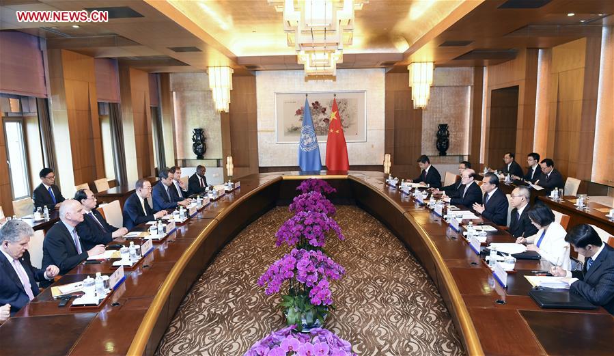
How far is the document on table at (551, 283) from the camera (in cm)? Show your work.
Edge pixels: (524, 276), (577, 280)
Real size ≈ 36.3 cm
Size in pixels = √((577 − 524)² + (280 − 276)²) = 53 px
Focal length ≈ 410 px
Distance from the camera = focal length × real size ÷ size in pixels = 410 × 36.3 ÷ 53 = 280.8 cm
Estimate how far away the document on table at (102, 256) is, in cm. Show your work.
Edge pixels: (87, 258), (120, 254)
Real size ≈ 28.3 cm
Size in pixels = √((120 − 87)² + (258 − 254)²) = 33 px
Distance from the camera = focal length × real size ÷ size in pixels = 410 × 28.3 ÷ 33 = 351.6 cm
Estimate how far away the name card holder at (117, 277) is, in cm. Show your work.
Edge pixels: (124, 270), (108, 285)
Real size ≈ 15.5 cm
Size in pixels = √((124 − 108)² + (285 − 270)²) = 22 px
Distance from the camera = focal length × real size ÷ size in pixels = 410 × 15.5 ÷ 22 = 288.9 cm
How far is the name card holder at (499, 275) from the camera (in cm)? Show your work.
Edge pixels: (492, 267), (506, 286)
Real size ≈ 17.2 cm
Size in pixels = √((506 − 492)² + (286 − 267)²) = 24 px
Distance from the camera = focal length × real size ÷ size in pixels = 410 × 17.2 ÷ 24 = 293.8 cm
